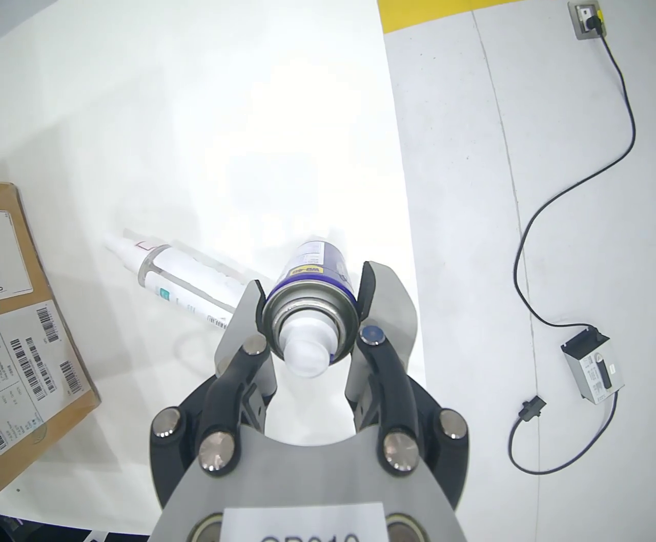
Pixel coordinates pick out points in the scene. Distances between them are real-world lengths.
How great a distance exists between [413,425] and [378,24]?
0.791ft

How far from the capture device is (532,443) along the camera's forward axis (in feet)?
3.004

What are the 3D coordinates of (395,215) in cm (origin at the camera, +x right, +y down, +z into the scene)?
(5.9, -4.5, 19.4)

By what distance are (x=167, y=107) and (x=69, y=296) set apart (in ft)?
0.651

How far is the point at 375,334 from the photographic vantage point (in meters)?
0.084

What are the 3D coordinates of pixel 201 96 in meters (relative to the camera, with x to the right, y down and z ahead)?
(-0.092, -0.137, 0.181)

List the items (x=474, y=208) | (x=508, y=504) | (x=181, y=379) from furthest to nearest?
(x=508, y=504), (x=474, y=208), (x=181, y=379)

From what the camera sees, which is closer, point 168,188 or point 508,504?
point 168,188

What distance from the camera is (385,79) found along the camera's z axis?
17.2 centimetres

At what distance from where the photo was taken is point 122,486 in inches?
11.11

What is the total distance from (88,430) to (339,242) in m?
0.347

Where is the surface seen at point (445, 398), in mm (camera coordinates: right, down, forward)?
(445, 447, 877)

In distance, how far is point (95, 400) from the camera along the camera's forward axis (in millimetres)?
246

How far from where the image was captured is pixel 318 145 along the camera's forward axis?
0.608 ft

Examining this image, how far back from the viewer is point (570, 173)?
67.9 cm

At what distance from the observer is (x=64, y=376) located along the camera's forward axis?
221mm

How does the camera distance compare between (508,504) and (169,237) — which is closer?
(169,237)

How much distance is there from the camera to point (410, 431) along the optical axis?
0.201ft

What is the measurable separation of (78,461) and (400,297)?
0.429 meters

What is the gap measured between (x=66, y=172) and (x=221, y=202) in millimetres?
143

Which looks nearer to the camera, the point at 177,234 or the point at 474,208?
the point at 177,234

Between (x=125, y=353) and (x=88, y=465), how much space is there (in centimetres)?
18.0

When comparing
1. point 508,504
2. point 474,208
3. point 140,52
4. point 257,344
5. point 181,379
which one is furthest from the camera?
point 508,504
